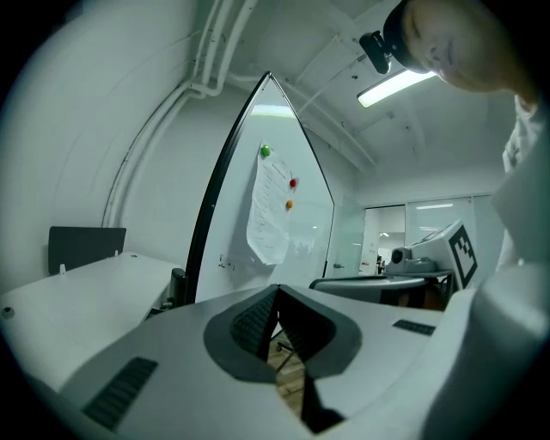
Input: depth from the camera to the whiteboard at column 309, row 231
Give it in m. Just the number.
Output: 0.653
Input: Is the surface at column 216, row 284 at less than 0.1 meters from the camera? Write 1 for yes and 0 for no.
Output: 0
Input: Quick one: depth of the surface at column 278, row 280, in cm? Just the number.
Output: 42.4
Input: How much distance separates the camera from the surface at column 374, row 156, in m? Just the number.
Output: 2.473
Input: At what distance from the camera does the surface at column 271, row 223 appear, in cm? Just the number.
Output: 34.2
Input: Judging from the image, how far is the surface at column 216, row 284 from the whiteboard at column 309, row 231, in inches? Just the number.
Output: 20.6
